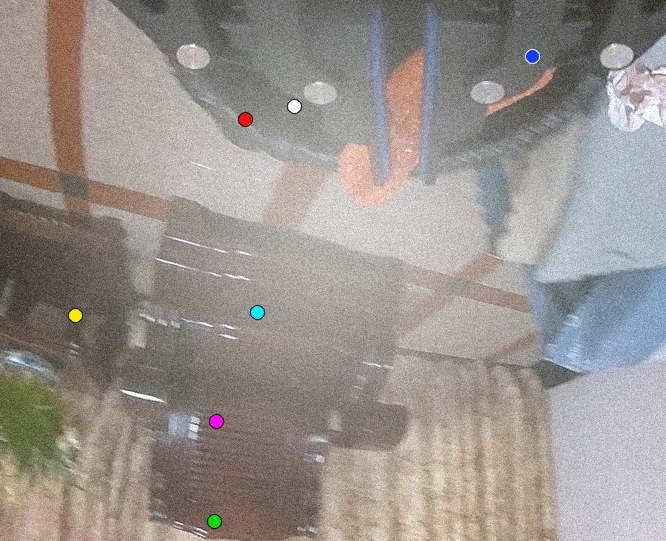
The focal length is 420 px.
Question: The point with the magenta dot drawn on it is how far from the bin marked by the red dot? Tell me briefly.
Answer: Straight line: 55.4 inches.

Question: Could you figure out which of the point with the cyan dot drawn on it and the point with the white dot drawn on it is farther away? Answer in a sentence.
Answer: The point with the cyan dot drawn on it is farther.

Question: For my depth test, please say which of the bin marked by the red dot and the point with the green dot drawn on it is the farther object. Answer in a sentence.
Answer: I'd go with the point with the green dot drawn on it.

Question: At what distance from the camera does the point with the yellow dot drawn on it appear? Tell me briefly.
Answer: 42.9 inches, roughly.

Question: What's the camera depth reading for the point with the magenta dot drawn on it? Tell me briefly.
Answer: Looks like 57.8 inches.

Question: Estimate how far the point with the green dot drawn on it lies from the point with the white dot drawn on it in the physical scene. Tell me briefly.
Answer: Just about 62.9 inches.

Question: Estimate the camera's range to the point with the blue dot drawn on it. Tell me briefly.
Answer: About 2.4 inches from the camera.

